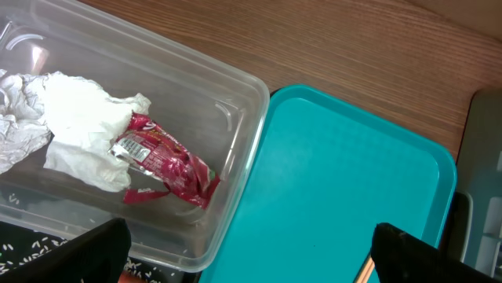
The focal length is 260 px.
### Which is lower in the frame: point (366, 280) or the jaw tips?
Point (366, 280)

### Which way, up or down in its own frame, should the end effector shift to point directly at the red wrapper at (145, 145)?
Down

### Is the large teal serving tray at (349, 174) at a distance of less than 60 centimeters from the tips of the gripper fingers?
Yep

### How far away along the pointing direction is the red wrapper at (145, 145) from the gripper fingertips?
About 152 millimeters

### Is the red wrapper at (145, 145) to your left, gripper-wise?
Yep

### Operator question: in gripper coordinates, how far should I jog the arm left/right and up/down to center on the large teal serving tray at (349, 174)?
Right by 137 millimeters, then down by 125 millimeters

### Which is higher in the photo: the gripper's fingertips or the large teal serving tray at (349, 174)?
The large teal serving tray at (349, 174)

